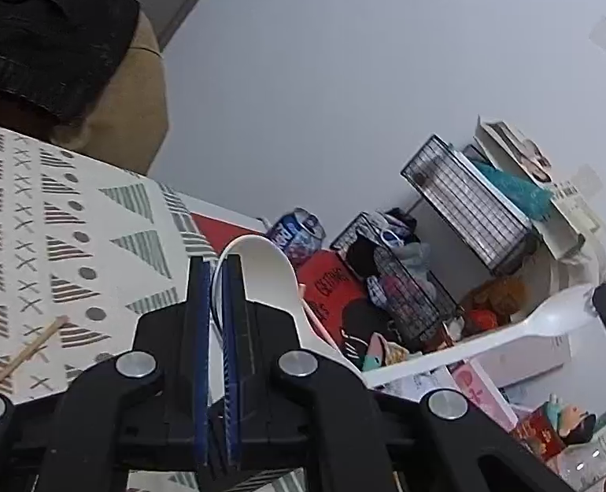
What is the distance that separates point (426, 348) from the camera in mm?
813

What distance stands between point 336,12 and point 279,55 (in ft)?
0.713

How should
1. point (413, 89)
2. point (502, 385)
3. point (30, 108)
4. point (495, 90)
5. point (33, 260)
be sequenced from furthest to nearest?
1. point (413, 89)
2. point (495, 90)
3. point (502, 385)
4. point (30, 108)
5. point (33, 260)

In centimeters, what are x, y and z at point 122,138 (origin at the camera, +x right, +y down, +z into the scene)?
(-25.0, -14.6, 62.7)

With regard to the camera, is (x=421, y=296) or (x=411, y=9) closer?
(x=421, y=296)

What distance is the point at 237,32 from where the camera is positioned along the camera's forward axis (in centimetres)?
147.8

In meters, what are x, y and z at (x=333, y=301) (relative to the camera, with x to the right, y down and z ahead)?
(0.050, 0.089, 0.778)

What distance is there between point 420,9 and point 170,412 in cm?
118.0

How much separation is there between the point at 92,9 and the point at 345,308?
0.595 metres

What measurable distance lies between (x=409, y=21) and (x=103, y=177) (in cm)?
86.4

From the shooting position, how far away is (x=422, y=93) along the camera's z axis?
103.2 centimetres

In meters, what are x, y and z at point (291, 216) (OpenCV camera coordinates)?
(-0.014, -0.037, 0.599)

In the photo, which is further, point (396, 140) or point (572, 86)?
point (396, 140)

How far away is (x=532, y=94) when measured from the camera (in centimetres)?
87.0

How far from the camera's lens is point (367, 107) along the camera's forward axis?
3.689ft

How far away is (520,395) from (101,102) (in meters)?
0.849

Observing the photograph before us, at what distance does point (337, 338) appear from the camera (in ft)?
2.314

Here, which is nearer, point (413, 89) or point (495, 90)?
point (495, 90)

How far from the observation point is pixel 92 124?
591 millimetres

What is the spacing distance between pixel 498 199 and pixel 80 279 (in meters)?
0.626

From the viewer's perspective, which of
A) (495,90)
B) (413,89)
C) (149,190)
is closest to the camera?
(149,190)

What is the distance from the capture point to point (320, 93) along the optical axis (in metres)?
1.219

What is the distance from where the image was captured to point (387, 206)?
105.5cm
